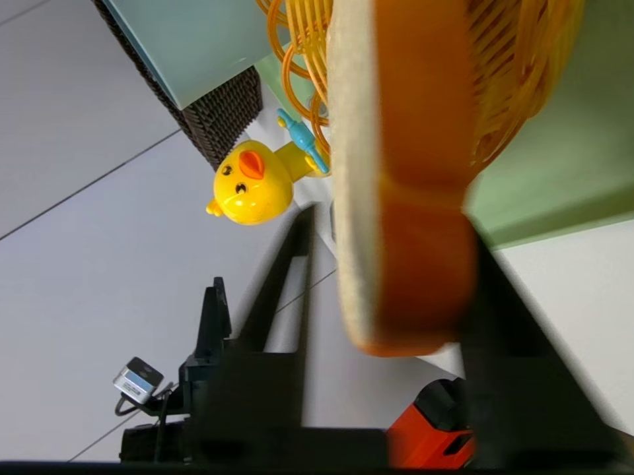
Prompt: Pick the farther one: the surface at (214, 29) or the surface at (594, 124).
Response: The surface at (214, 29).

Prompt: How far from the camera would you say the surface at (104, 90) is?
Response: Roughly 24.4 in.

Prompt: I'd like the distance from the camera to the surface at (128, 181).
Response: Roughly 32.6 in.

